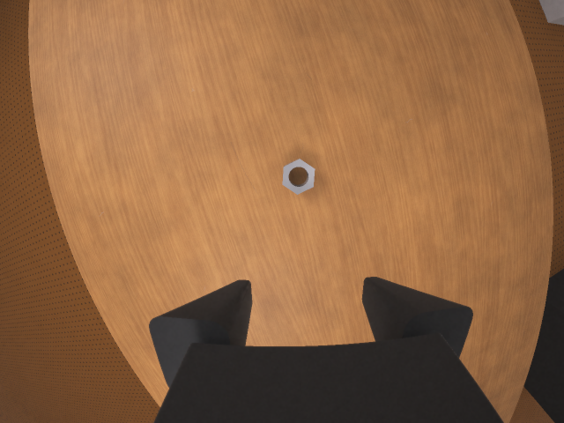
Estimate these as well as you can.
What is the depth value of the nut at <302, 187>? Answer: approximately 231 mm
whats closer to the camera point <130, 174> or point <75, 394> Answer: point <130, 174>
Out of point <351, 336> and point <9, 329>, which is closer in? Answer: point <351, 336>
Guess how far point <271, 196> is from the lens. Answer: approximately 247 mm
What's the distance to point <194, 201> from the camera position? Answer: approximately 248 mm
